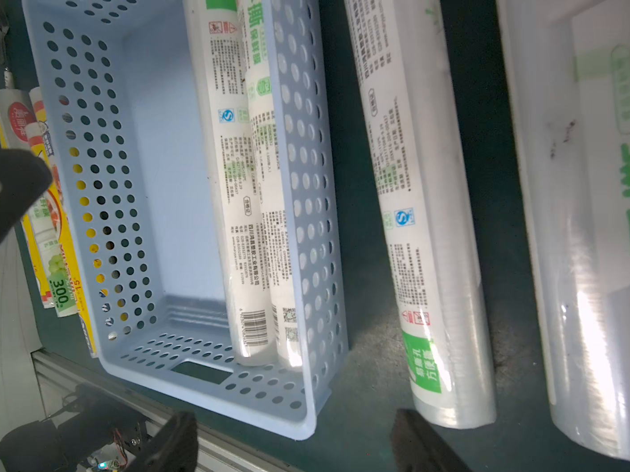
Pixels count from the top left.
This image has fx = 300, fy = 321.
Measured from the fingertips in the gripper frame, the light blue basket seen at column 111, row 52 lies 0.190m left, 0.129m up and 0.304m forward.
